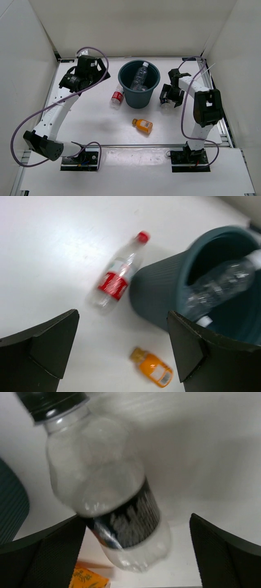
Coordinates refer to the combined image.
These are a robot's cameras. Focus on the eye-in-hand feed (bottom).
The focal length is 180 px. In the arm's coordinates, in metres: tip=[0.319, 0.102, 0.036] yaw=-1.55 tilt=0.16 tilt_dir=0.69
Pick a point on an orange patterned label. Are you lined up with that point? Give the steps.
Orange patterned label: at (86, 585)
Spot straight below the gripper: (137, 516)
Error right in the image ≈ -0.081 m
Error up in the image ≈ -0.166 m
Image right, in the arm's axes = (cos(yaw), sin(yaw)) = (cos(-1.55), sin(-1.55)) = (0.021, -1.000)
Image up, in the arm's axes = (-sin(yaw), cos(yaw)) = (1.000, 0.021)
Move = error right × image right + error up × image up = -0.081 × (0.021, -1.000) + (-0.166) × (1.000, 0.021) = (-0.168, 0.078) m
Goal = tip + move = (0.319, 0.102) + (-0.168, 0.078) = (0.151, 0.180) m
Distance to move = √((-0.168)² + 0.078²) = 0.185 m
Lined up (within 0.02 m)? 0.185 ≥ 0.02, so no
